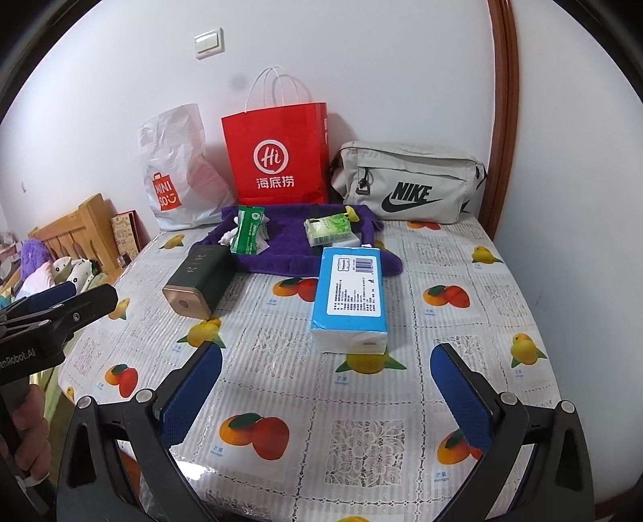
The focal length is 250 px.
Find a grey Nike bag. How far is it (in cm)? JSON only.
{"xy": [409, 182], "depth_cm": 50.3}
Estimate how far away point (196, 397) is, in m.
0.08
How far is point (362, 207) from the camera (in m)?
0.54
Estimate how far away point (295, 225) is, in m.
0.56
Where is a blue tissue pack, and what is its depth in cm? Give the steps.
Position in the image: (349, 310)
Endpoints: (315, 299), (383, 301)
Size in pixels = sqrt((383 - 315)^2 + (301 - 299)^2) = 68 px
True size: about 8.5 cm
Depth = focal length * true size / size in pixels = 250 * 8.5 / 68 = 31.2 cm
